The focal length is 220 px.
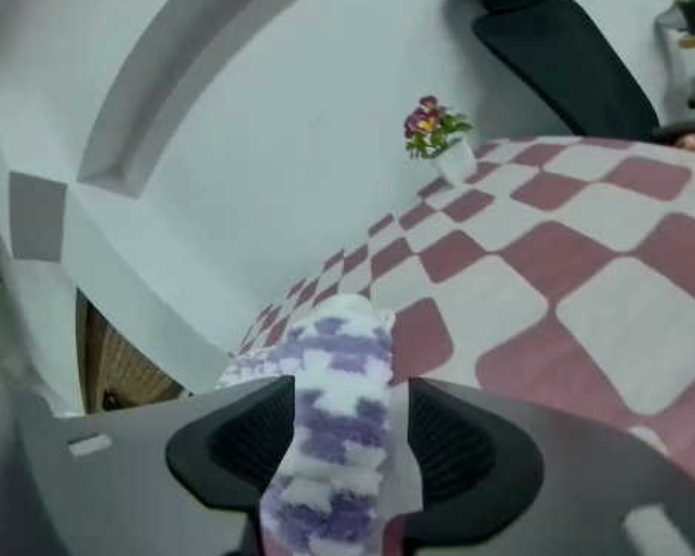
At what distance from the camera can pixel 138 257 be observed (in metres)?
0.500

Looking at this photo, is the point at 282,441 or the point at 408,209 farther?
the point at 408,209

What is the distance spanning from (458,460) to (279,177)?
2.011 feet

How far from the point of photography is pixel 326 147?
0.496 m

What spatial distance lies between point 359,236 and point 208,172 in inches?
18.13

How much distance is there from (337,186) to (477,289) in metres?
0.460

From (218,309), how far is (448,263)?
686 mm

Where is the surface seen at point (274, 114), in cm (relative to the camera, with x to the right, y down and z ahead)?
(-17.9, -39.9, 45.9)

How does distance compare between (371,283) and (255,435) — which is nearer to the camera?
(255,435)

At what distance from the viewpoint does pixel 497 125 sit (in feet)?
1.428

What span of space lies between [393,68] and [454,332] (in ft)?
1.897

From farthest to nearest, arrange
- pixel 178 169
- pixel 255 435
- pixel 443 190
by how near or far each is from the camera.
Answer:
pixel 178 169
pixel 443 190
pixel 255 435

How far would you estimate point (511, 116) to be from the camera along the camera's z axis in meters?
0.417

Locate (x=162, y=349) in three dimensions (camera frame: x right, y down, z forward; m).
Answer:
(-0.648, 0.255, 0.636)

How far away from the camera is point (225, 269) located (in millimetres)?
675

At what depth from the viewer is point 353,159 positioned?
19.93 inches

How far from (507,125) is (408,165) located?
295mm

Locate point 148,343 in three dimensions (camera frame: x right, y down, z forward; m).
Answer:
(-0.711, 0.240, 0.632)

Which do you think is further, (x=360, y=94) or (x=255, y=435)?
(x=360, y=94)

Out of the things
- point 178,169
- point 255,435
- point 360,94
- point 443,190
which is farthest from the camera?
point 178,169

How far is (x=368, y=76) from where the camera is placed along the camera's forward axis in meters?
0.409

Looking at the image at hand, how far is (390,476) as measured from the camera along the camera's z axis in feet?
0.360

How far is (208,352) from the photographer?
0.602m
